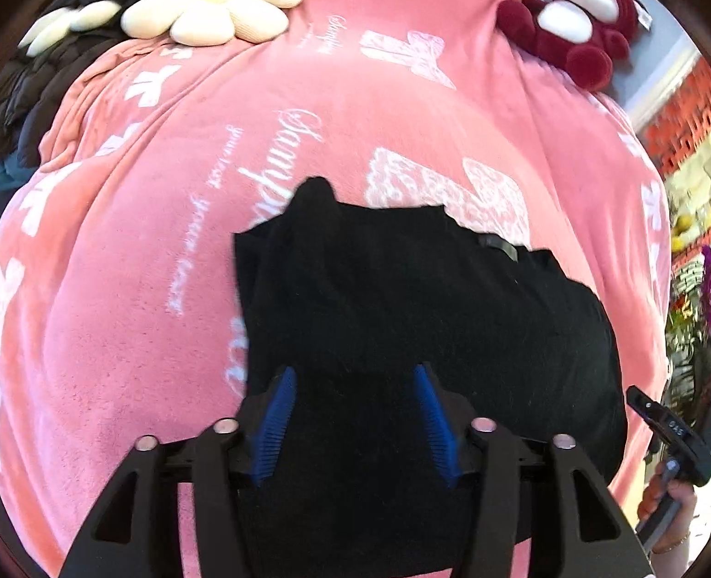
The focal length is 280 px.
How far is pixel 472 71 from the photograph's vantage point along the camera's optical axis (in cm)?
51.6

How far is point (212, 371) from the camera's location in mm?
146

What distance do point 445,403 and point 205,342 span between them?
0.138m

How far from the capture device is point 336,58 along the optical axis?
40.9 cm

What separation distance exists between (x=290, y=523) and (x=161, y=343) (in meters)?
0.129

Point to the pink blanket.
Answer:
[148, 290]

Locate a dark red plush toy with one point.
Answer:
[571, 32]

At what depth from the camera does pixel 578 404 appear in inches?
7.14

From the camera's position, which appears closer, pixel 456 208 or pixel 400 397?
pixel 400 397

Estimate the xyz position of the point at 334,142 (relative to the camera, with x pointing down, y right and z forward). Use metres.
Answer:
(-0.144, -0.021, 0.252)

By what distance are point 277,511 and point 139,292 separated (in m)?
0.163

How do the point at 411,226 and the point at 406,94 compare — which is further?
the point at 406,94

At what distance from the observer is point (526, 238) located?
0.270m

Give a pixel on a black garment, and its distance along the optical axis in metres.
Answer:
(424, 322), 0.168 metres

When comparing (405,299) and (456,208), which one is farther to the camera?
(456,208)

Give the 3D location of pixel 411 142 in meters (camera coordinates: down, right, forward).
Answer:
(-0.164, 0.063, 0.284)

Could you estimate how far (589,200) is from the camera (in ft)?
1.319

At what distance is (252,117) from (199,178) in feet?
0.360

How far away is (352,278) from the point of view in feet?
0.550

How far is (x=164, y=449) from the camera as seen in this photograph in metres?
0.061
